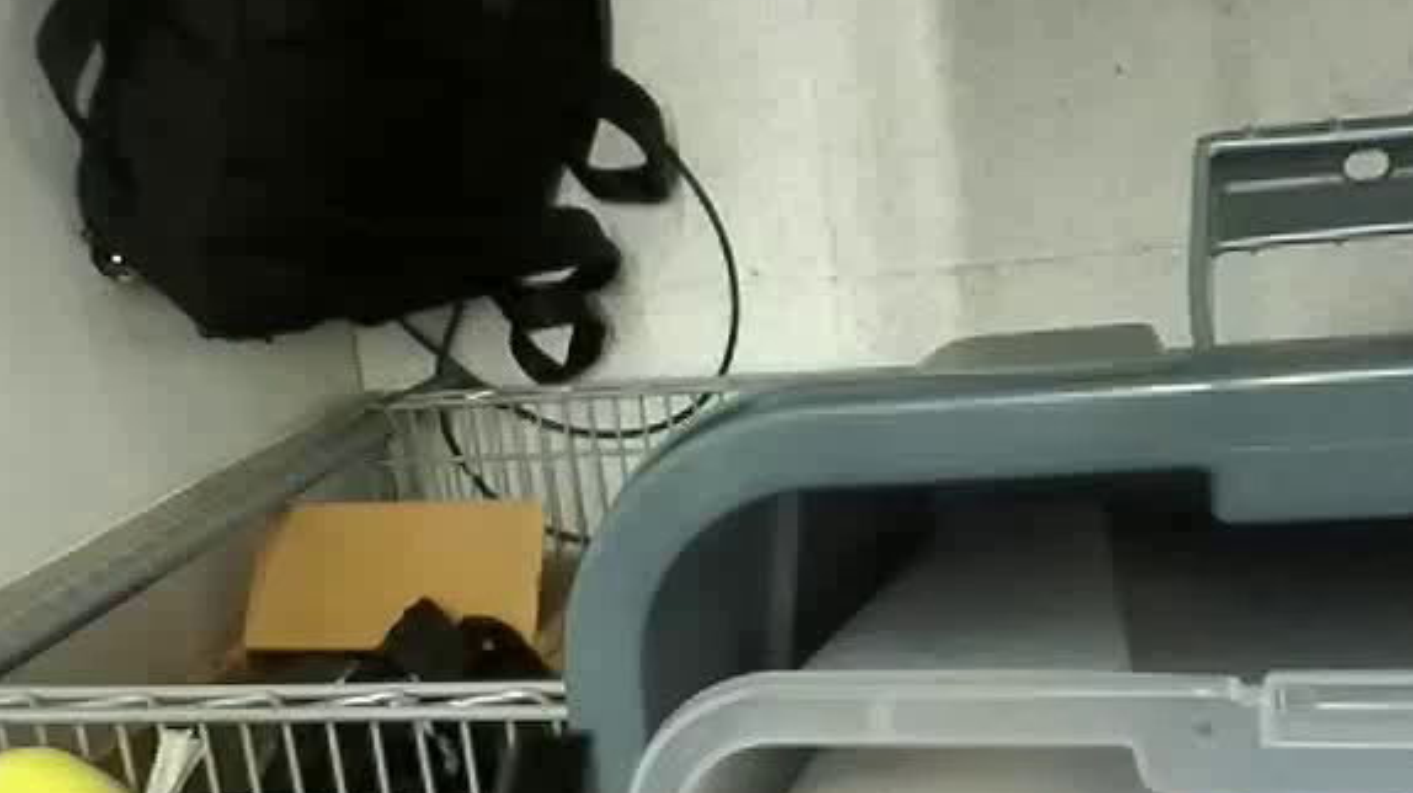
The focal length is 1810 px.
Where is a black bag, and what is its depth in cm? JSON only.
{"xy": [336, 3], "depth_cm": 111.2}
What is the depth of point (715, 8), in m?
1.345
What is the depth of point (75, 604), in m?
1.045
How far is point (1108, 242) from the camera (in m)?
1.324
